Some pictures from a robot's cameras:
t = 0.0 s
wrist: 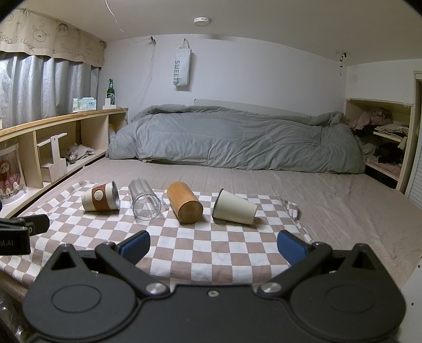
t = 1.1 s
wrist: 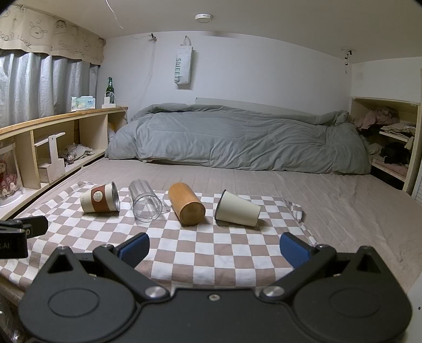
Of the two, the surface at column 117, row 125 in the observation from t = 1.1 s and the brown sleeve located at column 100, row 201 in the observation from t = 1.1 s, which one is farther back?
The surface at column 117, row 125 in the observation from t = 1.1 s
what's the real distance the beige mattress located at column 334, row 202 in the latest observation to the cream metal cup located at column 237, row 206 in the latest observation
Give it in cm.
About 62 cm
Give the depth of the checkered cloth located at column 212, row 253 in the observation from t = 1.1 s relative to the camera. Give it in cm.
About 39 cm
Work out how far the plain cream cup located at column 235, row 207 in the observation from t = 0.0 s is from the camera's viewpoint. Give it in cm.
About 49 cm
